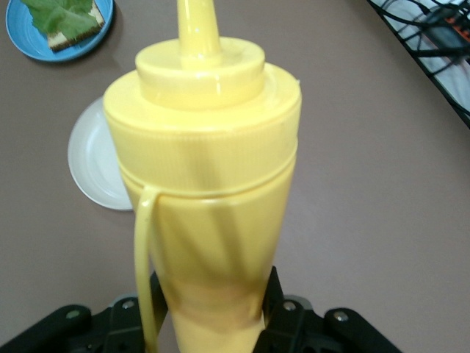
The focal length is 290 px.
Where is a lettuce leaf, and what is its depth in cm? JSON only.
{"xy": [66, 16], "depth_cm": 50.0}
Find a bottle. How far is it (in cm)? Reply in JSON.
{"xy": [203, 120], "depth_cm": 6.8}
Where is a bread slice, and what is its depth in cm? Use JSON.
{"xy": [57, 42], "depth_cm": 50.4}
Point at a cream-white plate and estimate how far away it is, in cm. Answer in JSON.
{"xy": [93, 167], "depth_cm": 46.4}
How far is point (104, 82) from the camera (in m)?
0.500
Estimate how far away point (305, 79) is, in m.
0.473
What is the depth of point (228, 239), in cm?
8.8
